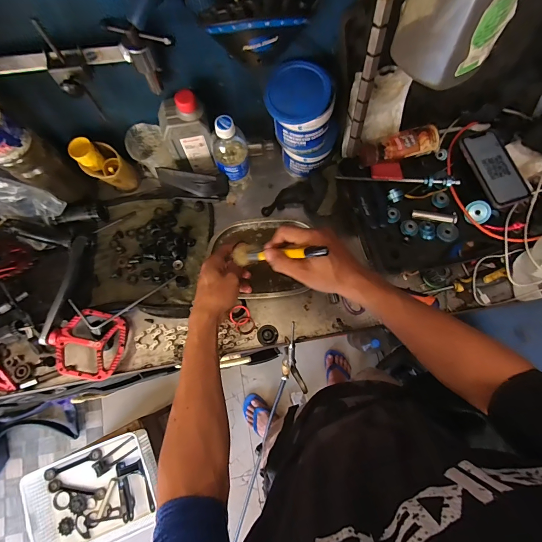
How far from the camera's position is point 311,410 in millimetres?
544

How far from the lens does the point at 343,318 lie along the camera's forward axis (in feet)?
1.94

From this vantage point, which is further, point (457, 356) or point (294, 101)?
point (294, 101)

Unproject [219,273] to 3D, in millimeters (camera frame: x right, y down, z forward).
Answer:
(-76, 4, 492)

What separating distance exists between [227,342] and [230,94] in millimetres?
435

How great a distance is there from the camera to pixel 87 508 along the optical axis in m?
0.92

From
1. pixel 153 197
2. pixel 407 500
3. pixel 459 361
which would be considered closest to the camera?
pixel 407 500

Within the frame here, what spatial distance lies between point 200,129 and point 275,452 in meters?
0.54

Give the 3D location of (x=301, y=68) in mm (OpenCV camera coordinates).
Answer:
(50, -311, 504)

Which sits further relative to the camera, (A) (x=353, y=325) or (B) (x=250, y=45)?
(A) (x=353, y=325)

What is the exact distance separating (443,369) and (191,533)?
0.33 m

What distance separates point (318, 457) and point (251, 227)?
41.2cm

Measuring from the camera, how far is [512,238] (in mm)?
552

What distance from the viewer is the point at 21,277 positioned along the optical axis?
0.63 meters

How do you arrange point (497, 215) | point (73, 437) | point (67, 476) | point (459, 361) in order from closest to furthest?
point (459, 361)
point (497, 215)
point (67, 476)
point (73, 437)

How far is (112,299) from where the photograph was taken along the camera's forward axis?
24.38 inches

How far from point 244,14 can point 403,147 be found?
333mm

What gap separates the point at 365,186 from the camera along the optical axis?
0.59m

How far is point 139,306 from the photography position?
0.60 metres

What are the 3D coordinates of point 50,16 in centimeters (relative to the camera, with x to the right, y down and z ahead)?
(-26.9, -31.1, 42.4)

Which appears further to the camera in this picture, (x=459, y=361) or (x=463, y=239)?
(x=463, y=239)

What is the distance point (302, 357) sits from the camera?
1405 mm

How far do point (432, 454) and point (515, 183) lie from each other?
0.51 meters
